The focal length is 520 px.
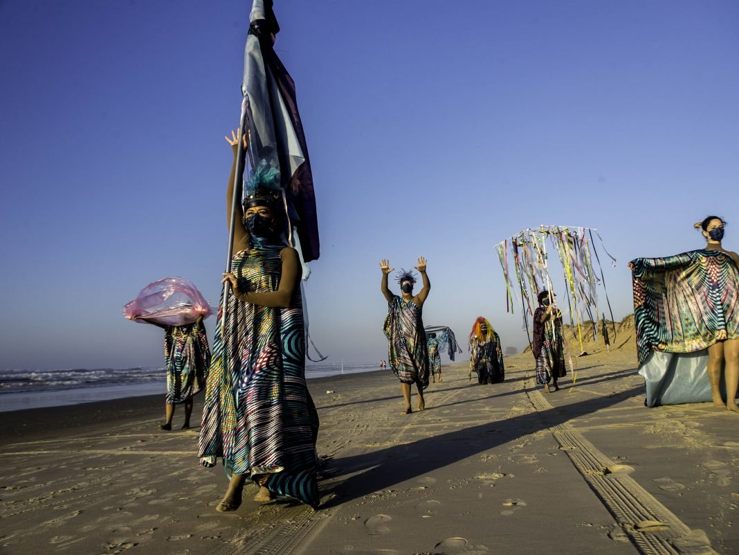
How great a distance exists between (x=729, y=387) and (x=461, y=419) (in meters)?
3.13

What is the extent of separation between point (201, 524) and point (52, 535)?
836 mm

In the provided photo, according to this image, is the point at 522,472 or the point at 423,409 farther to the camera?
the point at 423,409

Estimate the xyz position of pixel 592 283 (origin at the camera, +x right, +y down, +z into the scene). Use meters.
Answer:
(4.90, 0.12, 11.39)

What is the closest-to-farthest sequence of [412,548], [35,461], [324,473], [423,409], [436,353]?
[412,548], [324,473], [35,461], [423,409], [436,353]

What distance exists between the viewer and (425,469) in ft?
13.3

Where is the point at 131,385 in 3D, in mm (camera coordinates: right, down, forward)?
(-11529, 5228, 25658)

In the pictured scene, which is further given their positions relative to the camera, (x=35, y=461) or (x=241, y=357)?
(x=35, y=461)

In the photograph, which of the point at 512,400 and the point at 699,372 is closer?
the point at 699,372

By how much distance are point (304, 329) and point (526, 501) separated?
172cm

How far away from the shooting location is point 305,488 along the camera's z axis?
3.16 metres

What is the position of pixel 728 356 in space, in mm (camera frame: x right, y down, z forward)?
(4023, 884, 5772)

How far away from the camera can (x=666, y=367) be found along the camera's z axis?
6498mm

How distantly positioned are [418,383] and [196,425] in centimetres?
383

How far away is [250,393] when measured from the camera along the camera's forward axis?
3270mm

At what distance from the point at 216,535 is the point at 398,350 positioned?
5.90 metres

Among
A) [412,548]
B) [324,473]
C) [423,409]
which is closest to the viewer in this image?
[412,548]

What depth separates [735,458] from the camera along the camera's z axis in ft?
11.7

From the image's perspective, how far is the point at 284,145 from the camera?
4.02 meters

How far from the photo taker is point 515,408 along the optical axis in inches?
312

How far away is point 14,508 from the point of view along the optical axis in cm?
373

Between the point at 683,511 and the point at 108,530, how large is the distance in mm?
3134

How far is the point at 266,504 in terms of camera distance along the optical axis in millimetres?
3480
